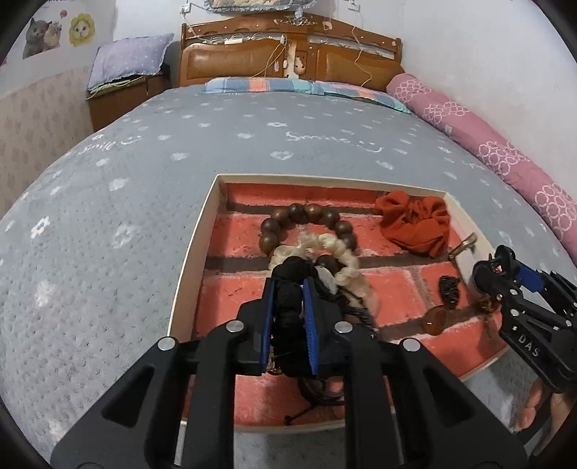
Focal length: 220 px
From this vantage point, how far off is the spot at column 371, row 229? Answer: 9.5 inches
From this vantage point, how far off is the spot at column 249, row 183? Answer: 9.9 inches
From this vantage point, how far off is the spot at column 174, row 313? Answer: 4.6 inches
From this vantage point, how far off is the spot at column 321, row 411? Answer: 4.1 inches
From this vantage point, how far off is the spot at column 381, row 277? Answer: 7.6 inches
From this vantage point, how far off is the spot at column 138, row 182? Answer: 11.1 inches
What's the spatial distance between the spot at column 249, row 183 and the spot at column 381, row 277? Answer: 6.8 inches
